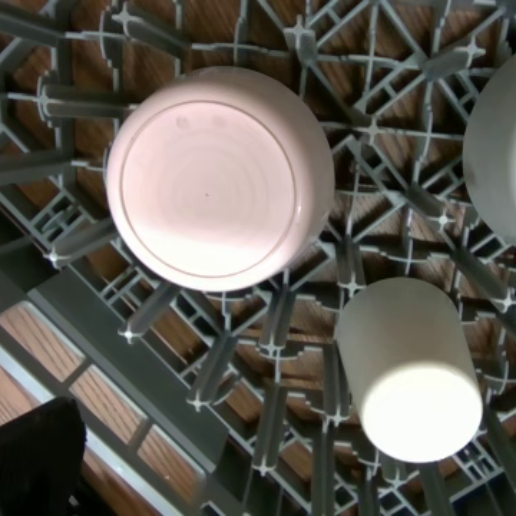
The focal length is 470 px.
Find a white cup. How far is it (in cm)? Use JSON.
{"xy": [403, 350], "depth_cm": 21.6}
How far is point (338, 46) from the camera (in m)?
0.266
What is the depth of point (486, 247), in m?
0.294
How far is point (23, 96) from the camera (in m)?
0.281
